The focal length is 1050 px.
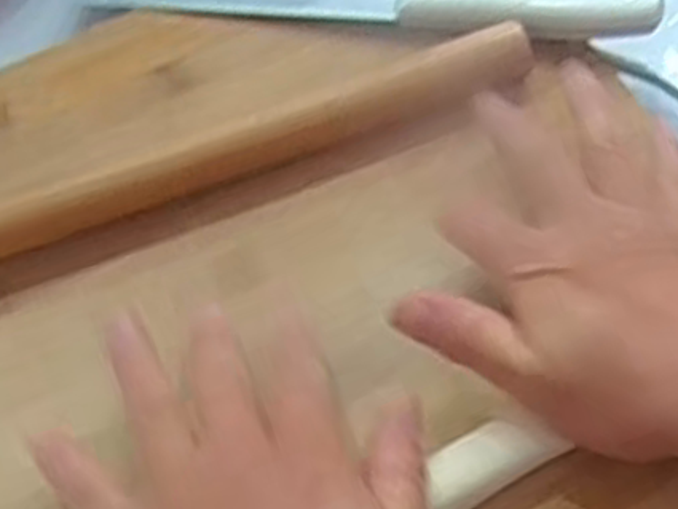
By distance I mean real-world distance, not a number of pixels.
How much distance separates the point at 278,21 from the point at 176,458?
0.785ft

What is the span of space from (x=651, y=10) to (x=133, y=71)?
0.246 m

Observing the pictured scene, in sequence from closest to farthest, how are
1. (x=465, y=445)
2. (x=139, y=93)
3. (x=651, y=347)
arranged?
(x=651, y=347) → (x=465, y=445) → (x=139, y=93)

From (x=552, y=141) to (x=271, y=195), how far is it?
0.128m

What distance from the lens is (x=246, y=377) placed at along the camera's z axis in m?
0.390

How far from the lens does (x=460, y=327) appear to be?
1.211 feet

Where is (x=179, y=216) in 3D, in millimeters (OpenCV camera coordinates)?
(-70, -17, 464)

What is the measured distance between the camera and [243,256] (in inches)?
17.61

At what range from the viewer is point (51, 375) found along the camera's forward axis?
1.379ft

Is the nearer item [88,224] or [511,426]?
[511,426]

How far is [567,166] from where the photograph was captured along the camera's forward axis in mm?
409

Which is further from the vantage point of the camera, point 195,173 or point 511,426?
point 195,173

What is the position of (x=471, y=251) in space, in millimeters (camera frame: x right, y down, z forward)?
(51, -1, 400)

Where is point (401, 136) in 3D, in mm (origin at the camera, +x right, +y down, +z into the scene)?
(28, -53, 471)

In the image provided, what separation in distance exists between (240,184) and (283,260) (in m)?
0.047

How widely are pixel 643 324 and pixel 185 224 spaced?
208 millimetres

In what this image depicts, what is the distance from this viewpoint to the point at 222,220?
46.4cm

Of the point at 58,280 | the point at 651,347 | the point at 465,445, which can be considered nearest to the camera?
the point at 651,347

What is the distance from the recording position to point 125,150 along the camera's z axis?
0.474 metres

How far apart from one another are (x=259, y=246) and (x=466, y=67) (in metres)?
0.121

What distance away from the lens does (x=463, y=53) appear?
459 mm

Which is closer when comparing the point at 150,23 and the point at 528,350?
the point at 528,350

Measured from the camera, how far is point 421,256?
434 mm
